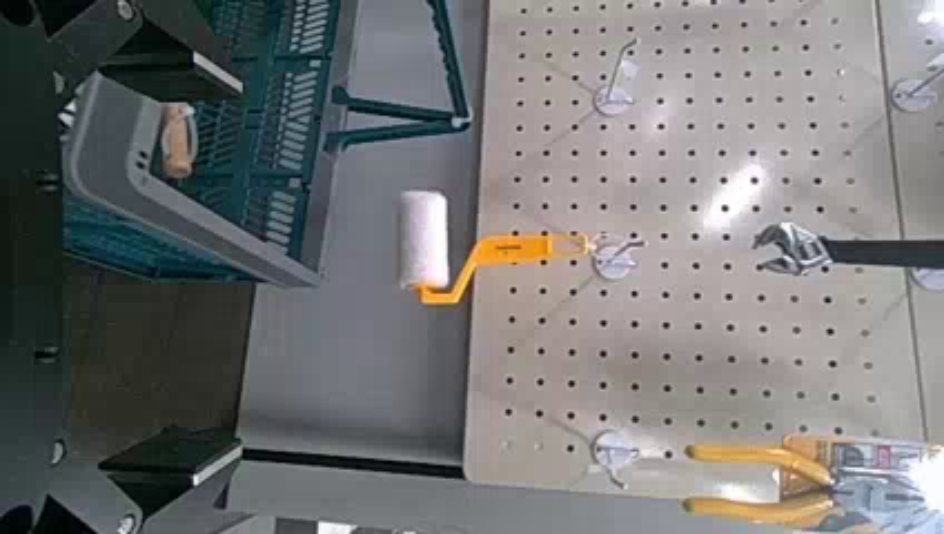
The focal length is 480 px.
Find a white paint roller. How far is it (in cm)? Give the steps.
Pixel: (424, 205)
Edges: (425, 192), (425, 285)
Span in the image = 285 - 192 = 93 px
Actual span ~ 7.5 cm
Depth = focal length * actual span / span in the image = 480 * 7.5 / 93 = 38.7 cm
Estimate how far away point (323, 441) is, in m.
0.51
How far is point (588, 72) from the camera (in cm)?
51.1
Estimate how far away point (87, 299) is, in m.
0.35
